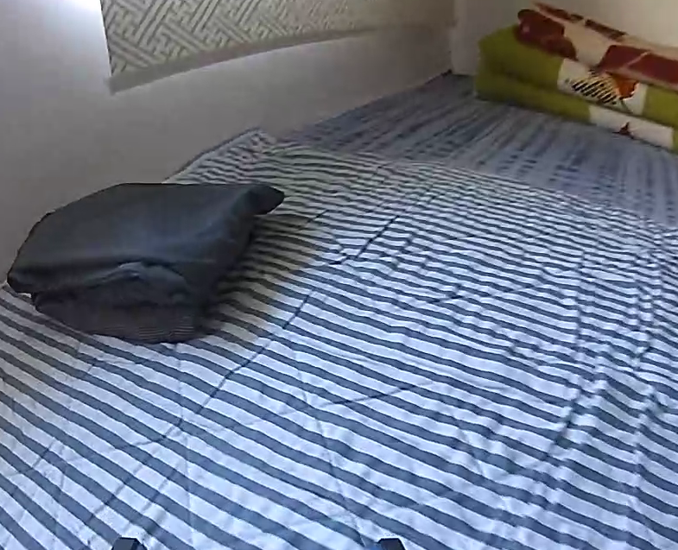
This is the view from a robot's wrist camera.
- which farther the spot at pixel (443,325) or the spot at pixel (565,534): the spot at pixel (443,325)
- the spot at pixel (415,1) camera depth: 136.3 cm
- the spot at pixel (548,184) depth beyond the spot at pixel (530,431): 46.0 cm
- the spot at pixel (30,200) camera depth: 63.8 cm
- the spot at pixel (329,468) camera range: 34.0 cm
